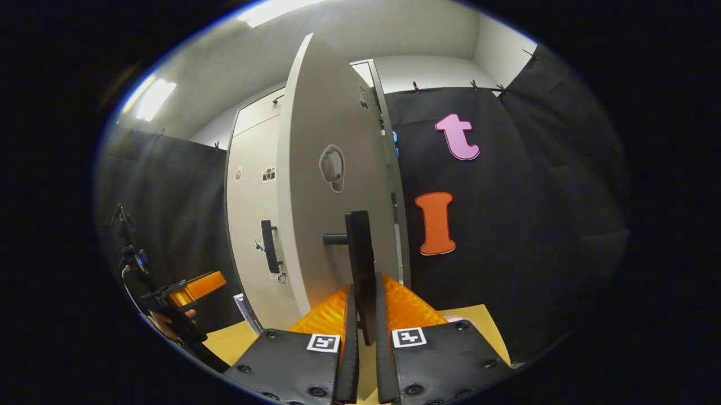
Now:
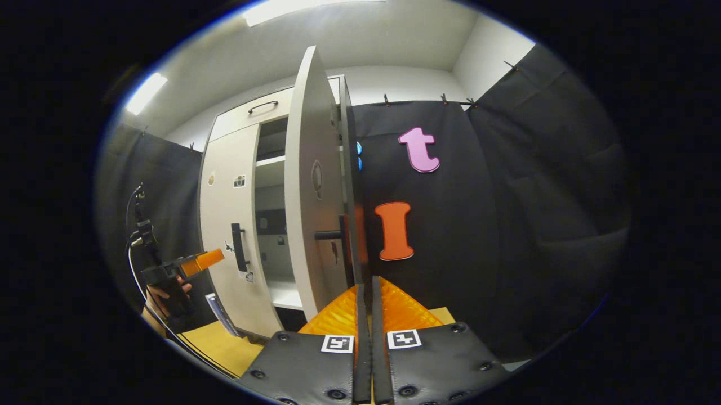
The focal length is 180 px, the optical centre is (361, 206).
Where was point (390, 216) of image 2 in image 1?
[430, 207]
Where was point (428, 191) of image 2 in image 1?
[470, 180]
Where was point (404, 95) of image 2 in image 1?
[433, 82]
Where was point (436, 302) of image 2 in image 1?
[475, 299]
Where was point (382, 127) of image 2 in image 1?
[416, 115]
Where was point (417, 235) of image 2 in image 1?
[459, 227]
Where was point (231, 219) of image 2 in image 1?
[260, 216]
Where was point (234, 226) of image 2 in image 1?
[264, 223]
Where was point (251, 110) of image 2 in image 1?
[275, 100]
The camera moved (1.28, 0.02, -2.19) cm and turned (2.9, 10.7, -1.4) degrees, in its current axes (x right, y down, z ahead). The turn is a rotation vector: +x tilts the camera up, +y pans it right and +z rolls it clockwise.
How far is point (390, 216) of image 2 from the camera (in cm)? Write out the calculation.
In image 1: (430, 207)
Lens distortion: small
Without the rotation = (430, 207) rotated by (-2.9, -10.7, 1.4) degrees = (394, 217)
Parallax in x = 394 − 390 = 4 px, too small to triangulate
Estimated depth ≈ 40.3 cm
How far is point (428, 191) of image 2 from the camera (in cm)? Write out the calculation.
In image 1: (470, 180)
Lens distortion: too large to triangulate
Estimated depth ≈ 39.9 cm
